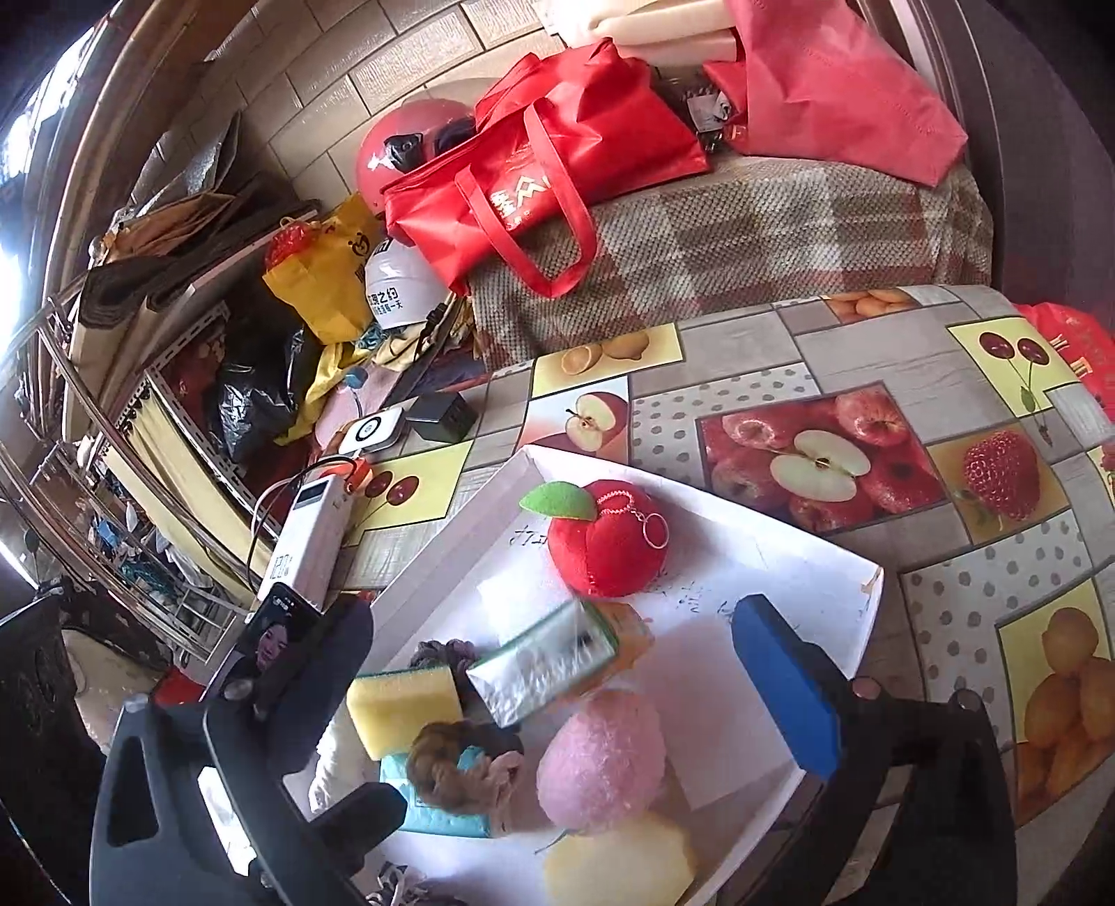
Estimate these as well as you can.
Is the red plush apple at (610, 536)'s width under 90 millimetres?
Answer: Yes
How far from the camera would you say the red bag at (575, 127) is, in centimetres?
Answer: 34.6 centimetres
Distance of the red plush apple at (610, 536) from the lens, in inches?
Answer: 8.6 inches
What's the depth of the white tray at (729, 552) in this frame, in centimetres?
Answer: 22.1 centimetres
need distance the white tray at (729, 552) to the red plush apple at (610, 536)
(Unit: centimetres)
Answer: 6.9 centimetres
